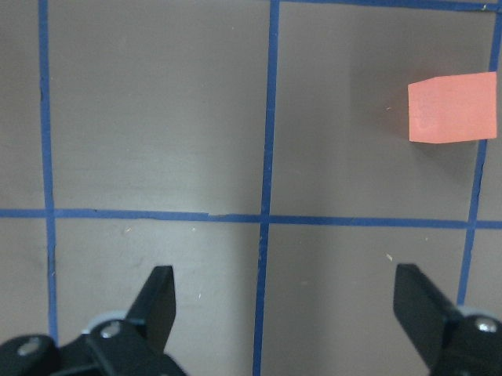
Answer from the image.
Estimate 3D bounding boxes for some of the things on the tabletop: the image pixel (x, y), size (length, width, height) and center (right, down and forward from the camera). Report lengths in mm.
pink sticky note: [456, 108]; [61, 61, 60]; [201, -80, 371] mm

